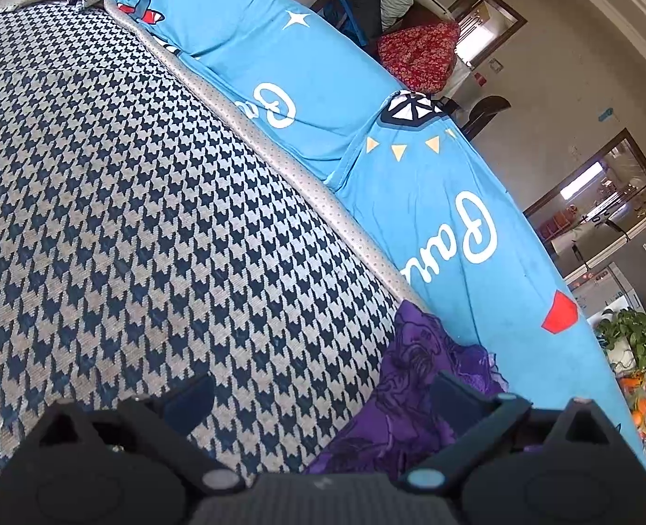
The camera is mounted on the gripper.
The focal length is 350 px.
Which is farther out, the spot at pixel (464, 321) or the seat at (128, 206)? spot at pixel (464, 321)
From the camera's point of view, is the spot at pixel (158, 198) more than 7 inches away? Yes.
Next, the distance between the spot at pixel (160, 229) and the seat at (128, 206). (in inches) 1.5
